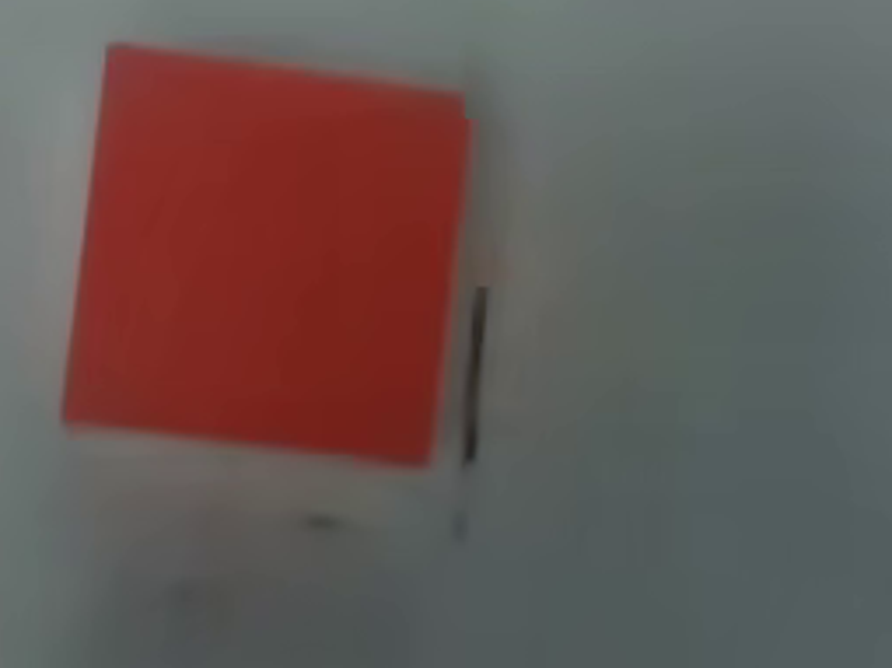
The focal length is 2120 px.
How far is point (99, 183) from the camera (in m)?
0.226
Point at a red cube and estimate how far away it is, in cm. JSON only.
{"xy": [267, 208], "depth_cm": 22.7}
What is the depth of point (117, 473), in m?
0.261
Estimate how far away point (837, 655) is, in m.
0.266
